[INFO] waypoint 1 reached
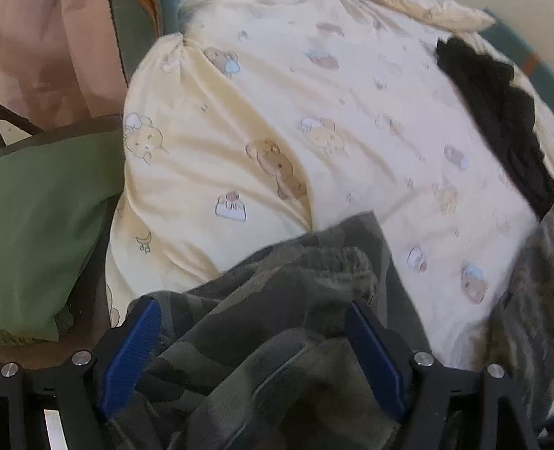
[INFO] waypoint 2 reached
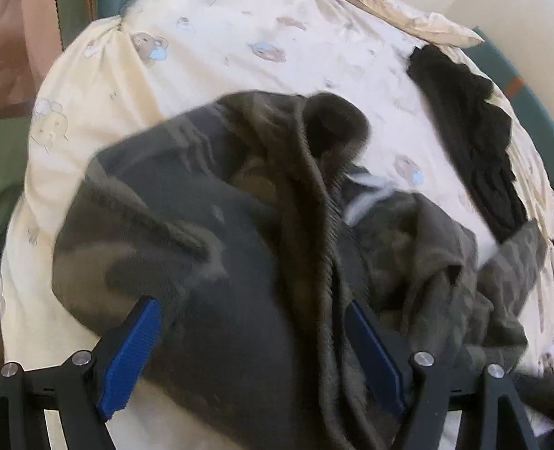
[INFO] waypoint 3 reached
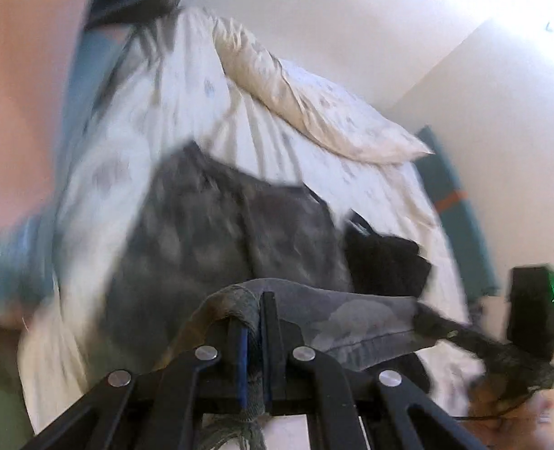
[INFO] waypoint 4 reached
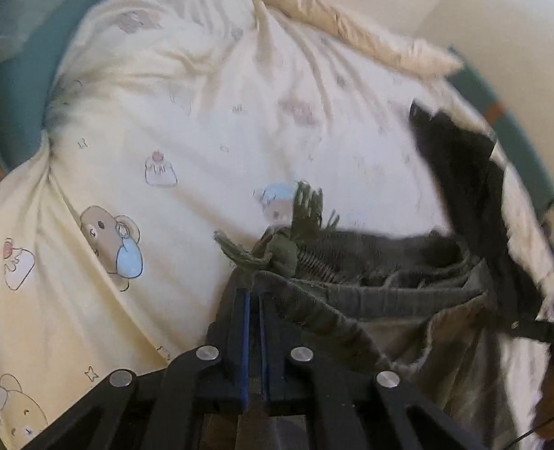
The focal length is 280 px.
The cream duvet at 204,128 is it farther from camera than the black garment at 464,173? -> no
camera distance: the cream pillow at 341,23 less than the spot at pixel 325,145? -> no
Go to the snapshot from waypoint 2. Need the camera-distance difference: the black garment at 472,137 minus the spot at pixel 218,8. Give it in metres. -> From the camera, the black garment at 472,137 is more distant than the spot at pixel 218,8 by 0.116m.
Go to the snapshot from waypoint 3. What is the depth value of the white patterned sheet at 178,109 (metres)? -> The distance from the camera to the white patterned sheet at 178,109 is 0.484m.
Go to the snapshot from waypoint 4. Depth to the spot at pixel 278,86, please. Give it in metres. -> Looking through the camera, the spot at pixel 278,86 is about 0.388m away.
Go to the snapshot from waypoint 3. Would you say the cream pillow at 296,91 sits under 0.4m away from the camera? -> no
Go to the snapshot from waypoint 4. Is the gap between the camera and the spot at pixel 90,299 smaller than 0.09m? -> no
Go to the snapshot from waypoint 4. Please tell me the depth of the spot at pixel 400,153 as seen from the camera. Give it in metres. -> The range from the camera to the spot at pixel 400,153 is 0.462m.
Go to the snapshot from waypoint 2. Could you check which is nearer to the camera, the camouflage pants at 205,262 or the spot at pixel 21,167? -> The nearer to the camera, of the camouflage pants at 205,262 and the spot at pixel 21,167, is the camouflage pants at 205,262.
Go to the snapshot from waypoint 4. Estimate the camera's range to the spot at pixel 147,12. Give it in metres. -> The camera is separated from the spot at pixel 147,12 by 0.246m.
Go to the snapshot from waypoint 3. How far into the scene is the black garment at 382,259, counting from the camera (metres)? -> The image puts the black garment at 382,259 at a depth of 0.578m.
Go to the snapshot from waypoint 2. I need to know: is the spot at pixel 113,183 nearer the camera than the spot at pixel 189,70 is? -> yes
